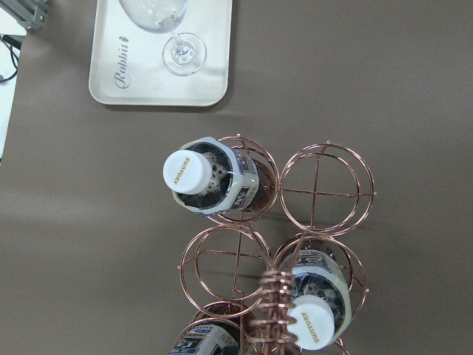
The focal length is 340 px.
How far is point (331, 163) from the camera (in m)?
0.501
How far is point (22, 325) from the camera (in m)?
0.511
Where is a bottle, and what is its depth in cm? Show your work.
Pixel: (235, 177)
Opposite edges: (201, 215), (233, 150)
Size in the image = sqrt((233 - 201)^2 + (215 - 150)^2) = 72 px
Actual size ≈ 6.5 cm
Depth = focal length * actual size / size in the image = 340 * 6.5 / 72 = 30.7 cm
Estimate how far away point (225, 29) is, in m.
0.541
